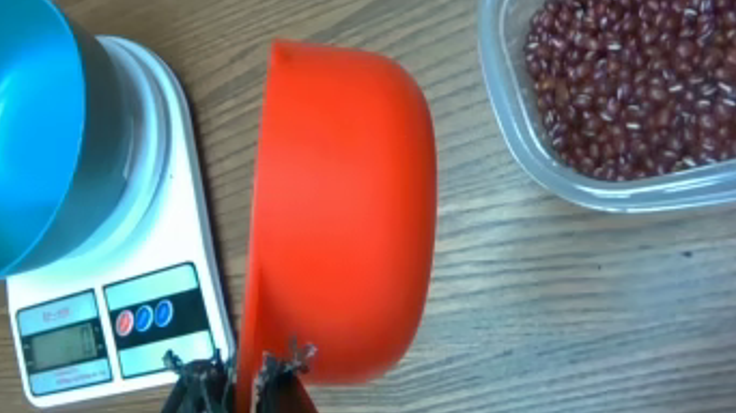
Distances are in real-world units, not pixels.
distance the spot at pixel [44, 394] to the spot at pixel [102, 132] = 7.4 inches
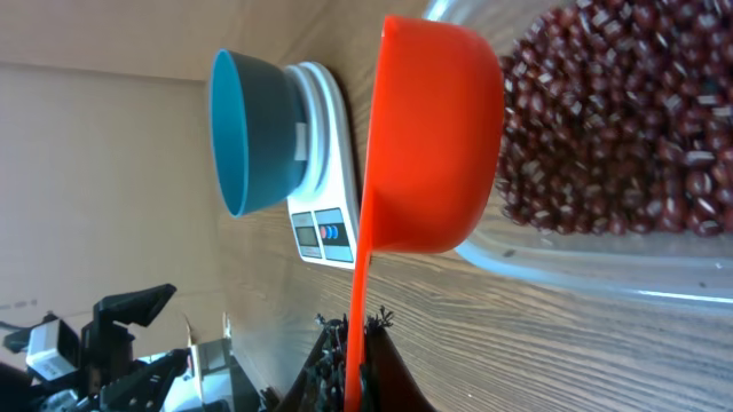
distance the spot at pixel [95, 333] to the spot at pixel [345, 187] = 13.1 inches
